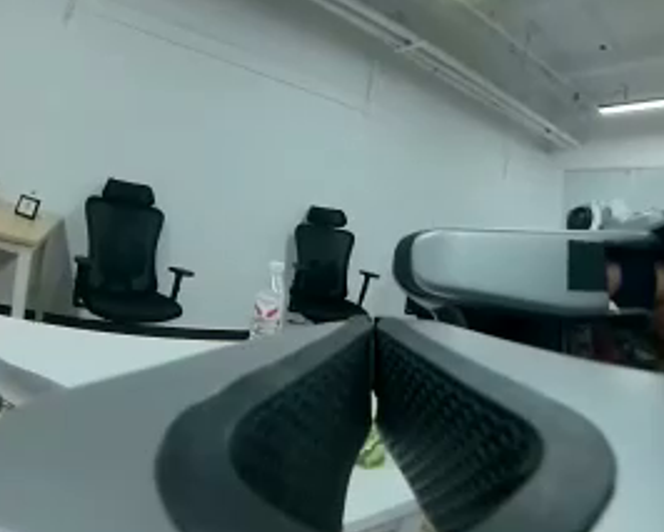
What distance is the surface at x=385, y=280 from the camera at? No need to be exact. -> Looks like 374 cm.
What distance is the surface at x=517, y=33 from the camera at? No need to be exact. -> Looks like 352 cm.
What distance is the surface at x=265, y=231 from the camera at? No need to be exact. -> Looks like 301 cm.
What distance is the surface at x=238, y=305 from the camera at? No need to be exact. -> Looks like 302 cm.
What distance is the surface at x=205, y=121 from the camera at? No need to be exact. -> Looks like 258 cm.
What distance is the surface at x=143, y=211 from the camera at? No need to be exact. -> Looks like 238 cm.
